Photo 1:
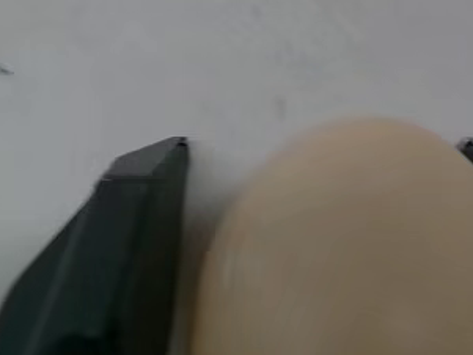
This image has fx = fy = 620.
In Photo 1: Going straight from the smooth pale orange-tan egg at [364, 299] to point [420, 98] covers 4.2 centimeters.
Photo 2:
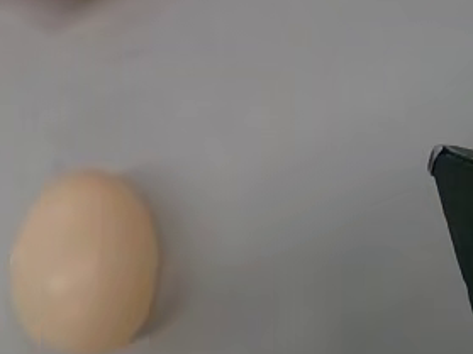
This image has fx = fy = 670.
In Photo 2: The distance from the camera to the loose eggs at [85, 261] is 15.4 centimeters.
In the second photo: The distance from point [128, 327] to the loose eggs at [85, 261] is 2.0 centimeters.
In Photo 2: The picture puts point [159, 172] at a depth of 19.1 centimeters.
